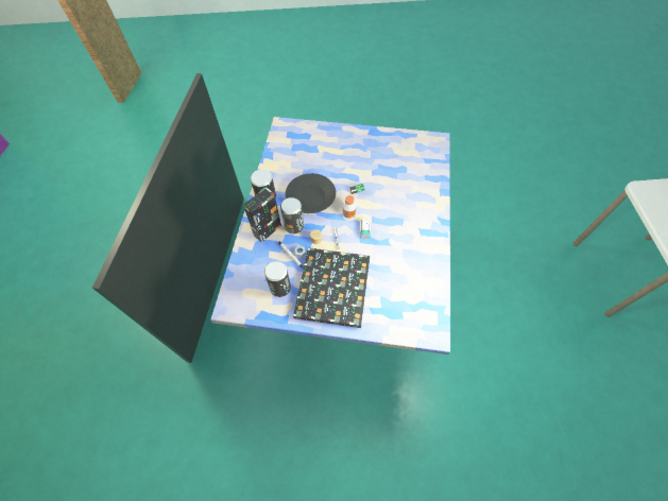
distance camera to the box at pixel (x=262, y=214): 1.24 metres.
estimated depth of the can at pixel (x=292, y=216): 1.26 metres.
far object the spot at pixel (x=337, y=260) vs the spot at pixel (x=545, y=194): The spot at pixel (x=545, y=194).
